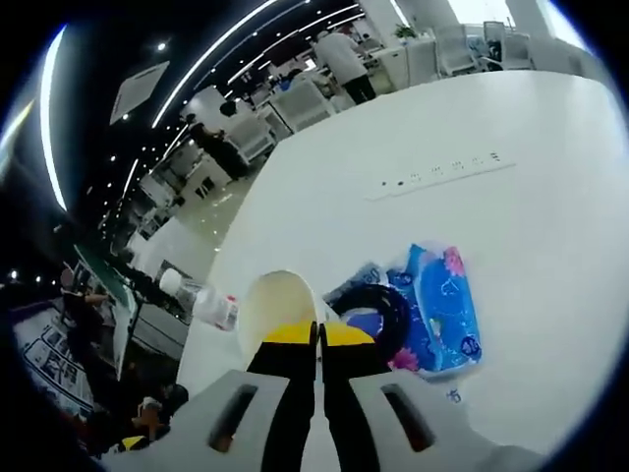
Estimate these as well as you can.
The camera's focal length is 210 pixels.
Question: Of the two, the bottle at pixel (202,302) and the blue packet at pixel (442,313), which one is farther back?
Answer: The bottle

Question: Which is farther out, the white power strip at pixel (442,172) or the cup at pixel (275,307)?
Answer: The white power strip

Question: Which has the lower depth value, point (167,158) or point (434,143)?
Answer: Point (434,143)

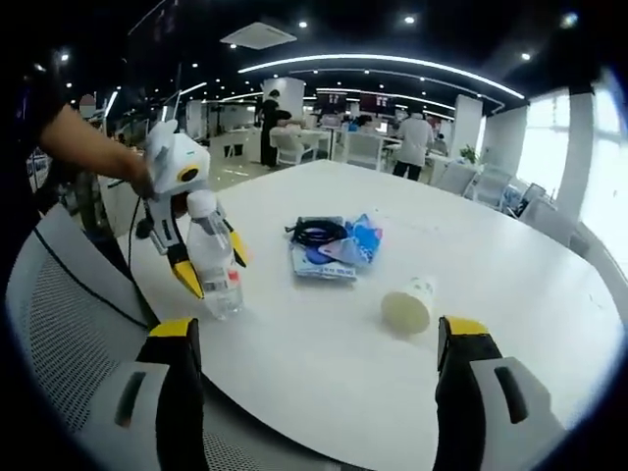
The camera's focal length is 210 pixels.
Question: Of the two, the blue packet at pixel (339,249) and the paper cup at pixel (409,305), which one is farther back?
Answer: The blue packet

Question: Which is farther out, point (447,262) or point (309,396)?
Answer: Point (447,262)

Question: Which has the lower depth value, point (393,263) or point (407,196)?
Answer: Point (393,263)

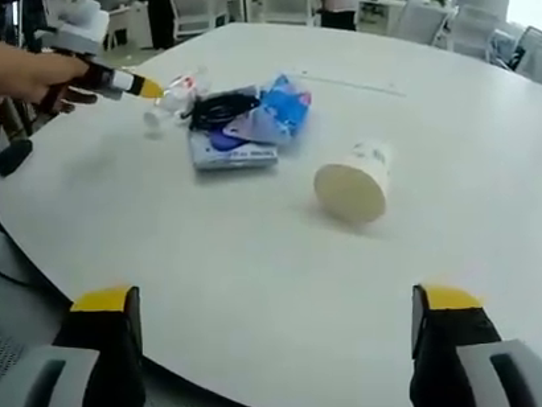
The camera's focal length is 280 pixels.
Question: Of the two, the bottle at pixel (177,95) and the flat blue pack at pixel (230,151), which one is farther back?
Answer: The bottle

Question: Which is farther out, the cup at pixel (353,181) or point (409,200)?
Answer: Point (409,200)

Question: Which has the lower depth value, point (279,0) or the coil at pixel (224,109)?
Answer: The coil at pixel (224,109)

